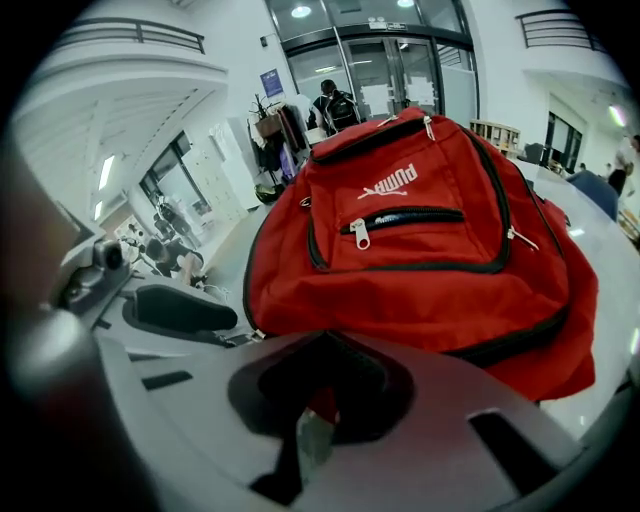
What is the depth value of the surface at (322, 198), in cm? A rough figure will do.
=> 20cm.
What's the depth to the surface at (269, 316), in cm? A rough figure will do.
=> 10cm.
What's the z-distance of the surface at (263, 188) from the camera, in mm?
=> 2379mm.
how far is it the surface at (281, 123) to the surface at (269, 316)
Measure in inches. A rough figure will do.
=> 98in.
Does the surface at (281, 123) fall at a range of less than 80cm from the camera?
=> No.
